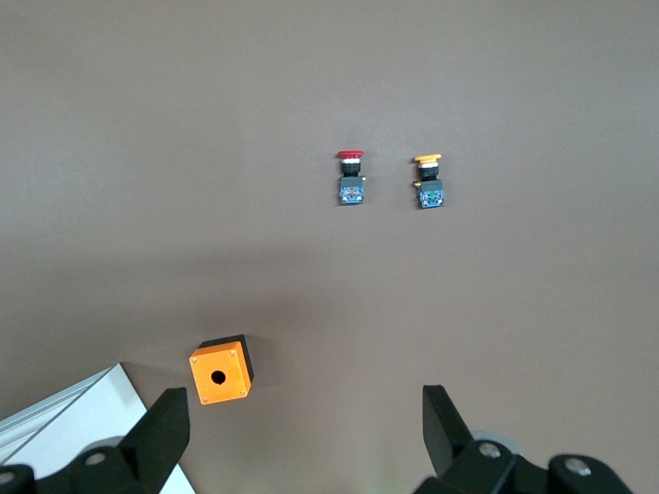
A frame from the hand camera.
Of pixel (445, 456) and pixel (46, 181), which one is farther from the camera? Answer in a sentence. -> Pixel (46, 181), it's more distant.
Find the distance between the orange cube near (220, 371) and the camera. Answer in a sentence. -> It's 58.5 cm away.
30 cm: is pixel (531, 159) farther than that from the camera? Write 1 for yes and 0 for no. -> 1
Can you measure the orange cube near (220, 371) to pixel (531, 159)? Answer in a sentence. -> It's about 56.6 cm.
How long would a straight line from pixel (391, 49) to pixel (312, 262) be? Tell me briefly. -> Roughly 33.7 cm.
